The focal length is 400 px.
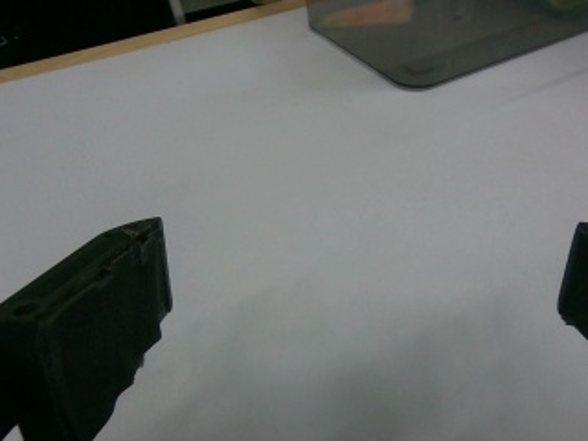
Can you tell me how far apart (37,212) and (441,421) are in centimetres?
22.1

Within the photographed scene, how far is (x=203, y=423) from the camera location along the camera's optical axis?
13.5 centimetres

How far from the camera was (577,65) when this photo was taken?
26.6 centimetres

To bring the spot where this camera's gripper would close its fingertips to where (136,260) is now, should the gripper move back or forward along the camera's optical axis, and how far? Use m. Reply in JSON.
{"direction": "back", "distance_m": 0.031}

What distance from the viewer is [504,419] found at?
0.121 metres

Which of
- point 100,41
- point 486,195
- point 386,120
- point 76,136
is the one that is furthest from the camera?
point 100,41

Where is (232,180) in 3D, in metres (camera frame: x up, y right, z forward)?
(0.022, -0.033, 0.222)

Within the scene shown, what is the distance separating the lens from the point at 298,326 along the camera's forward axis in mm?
155

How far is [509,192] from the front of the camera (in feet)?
0.621

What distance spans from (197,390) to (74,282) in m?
0.090

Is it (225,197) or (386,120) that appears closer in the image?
(225,197)

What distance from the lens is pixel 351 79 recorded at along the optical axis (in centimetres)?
28.5

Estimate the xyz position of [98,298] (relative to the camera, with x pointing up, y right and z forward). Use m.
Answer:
(-0.013, -0.032, 0.069)

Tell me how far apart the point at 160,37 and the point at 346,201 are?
0.340m

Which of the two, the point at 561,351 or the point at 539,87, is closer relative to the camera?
the point at 561,351

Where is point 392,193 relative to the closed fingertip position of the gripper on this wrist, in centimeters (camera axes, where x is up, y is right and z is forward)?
(2.0, 3.1, 8.8)

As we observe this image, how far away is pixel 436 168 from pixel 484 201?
0.032m

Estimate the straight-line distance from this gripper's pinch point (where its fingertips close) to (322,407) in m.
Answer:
0.061

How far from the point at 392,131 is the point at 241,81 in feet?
0.422

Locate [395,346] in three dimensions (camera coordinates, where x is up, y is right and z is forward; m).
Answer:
(-0.046, 0.038, 0.143)

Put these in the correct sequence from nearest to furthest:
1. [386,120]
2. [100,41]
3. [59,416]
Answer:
[59,416]
[386,120]
[100,41]

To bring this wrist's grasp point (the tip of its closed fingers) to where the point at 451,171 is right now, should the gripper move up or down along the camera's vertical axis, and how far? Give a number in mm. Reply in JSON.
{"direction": "up", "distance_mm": 32}

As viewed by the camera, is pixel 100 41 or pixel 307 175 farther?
pixel 100 41

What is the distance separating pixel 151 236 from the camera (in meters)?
0.086

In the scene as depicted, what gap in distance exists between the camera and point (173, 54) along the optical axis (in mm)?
352

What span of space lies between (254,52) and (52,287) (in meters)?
0.310

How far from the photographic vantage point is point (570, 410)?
12.0cm
